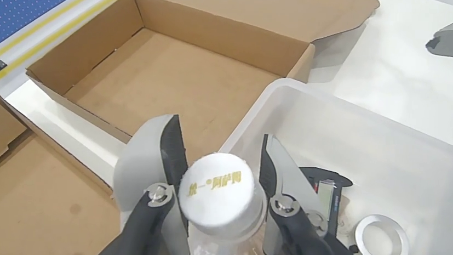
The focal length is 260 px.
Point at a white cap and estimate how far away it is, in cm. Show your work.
Pixel: (221, 198)
Opposite edges: (198, 159), (243, 236)
Apparent size = √((243 - 198)² + (236 - 159)²) = 89 px
Actual size ≈ 3.7 cm
Distance from the camera = focal length · actual size / apparent size = 260 · 3.7 / 89 = 10.8 cm
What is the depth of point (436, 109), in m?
0.33
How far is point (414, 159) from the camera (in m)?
0.23
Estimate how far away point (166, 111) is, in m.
0.37
